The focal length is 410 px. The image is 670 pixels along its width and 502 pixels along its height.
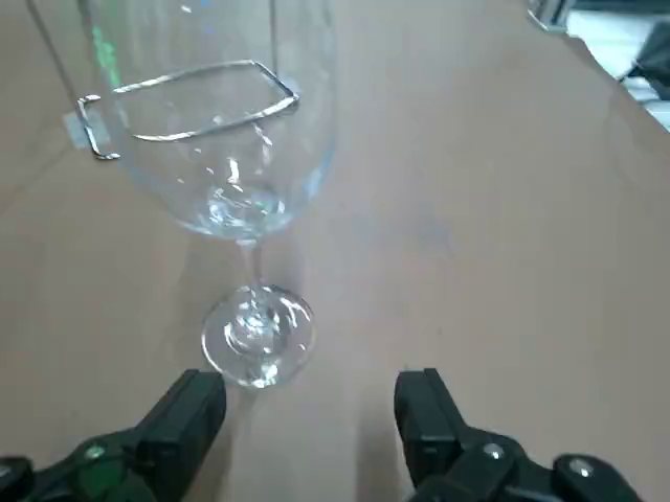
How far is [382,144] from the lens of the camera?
398 mm

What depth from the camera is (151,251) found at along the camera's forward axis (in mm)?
287

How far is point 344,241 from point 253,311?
89 millimetres

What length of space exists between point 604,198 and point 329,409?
0.315 m

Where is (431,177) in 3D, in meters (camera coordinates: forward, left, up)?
(0.368, -0.085, 0.071)

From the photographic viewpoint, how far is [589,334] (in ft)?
0.863

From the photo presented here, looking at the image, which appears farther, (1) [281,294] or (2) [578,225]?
(2) [578,225]

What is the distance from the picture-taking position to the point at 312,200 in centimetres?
33.6

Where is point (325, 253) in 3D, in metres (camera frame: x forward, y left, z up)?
(0.296, 0.010, 0.001)

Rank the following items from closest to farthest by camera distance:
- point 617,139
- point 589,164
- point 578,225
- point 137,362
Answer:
1. point 137,362
2. point 578,225
3. point 589,164
4. point 617,139

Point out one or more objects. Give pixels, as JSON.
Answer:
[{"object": "goblet", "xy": [225, 192]}]

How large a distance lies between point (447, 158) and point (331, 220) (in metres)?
0.146

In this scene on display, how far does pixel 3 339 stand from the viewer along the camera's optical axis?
0.767 feet

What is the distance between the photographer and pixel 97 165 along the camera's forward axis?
1.143ft

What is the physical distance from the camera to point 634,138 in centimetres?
43.8

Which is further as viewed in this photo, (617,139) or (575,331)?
(617,139)

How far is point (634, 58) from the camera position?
611 mm

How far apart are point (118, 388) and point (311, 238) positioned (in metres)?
0.157
